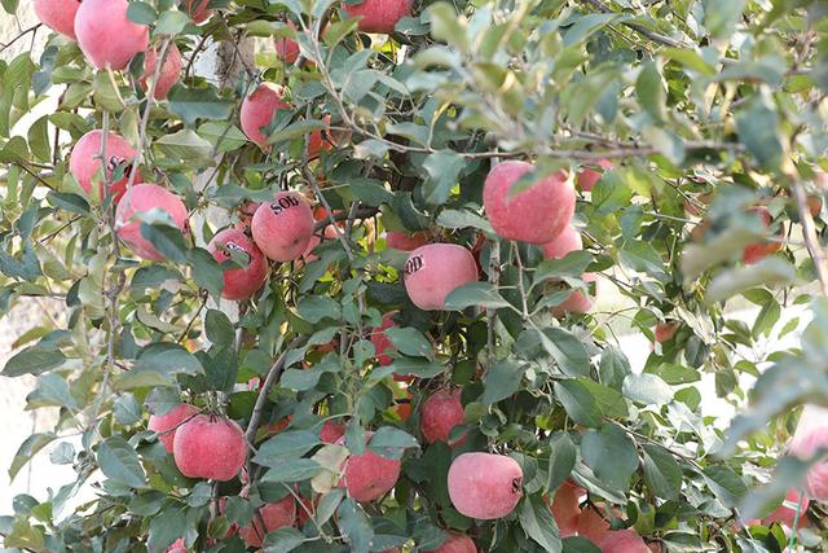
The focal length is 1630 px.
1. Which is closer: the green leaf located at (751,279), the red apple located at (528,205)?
Pretty sure it's the green leaf.
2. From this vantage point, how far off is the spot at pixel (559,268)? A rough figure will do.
Around 177 cm.
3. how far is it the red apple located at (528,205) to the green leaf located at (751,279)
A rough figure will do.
roughly 44 cm
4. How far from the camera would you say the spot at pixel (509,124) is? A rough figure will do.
Approximately 135 cm.
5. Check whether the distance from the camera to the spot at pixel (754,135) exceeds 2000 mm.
no
